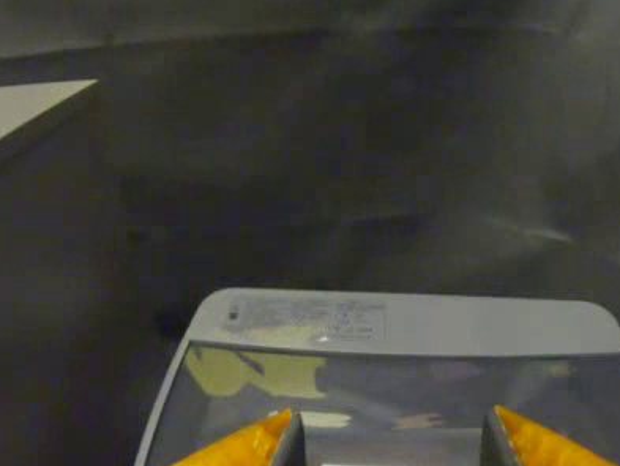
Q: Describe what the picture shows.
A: A gripper with orange-tipped fingers is over a grey appliance-like object with a rounded frame and a dark, reflective top, against a dark, wrinkled background.
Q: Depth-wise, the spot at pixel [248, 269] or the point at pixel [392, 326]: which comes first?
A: The point at pixel [392, 326], it seems.
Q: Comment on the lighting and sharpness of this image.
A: Dim and rather blurry.
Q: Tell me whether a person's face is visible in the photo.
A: No, it isn't.
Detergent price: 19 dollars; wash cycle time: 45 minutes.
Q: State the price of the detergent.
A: The detergent costs 19 dollars.
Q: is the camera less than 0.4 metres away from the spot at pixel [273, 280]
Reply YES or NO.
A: NO
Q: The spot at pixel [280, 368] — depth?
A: Approximately 0.357 metres.
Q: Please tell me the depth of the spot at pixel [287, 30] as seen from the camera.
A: About 0.609 metres.
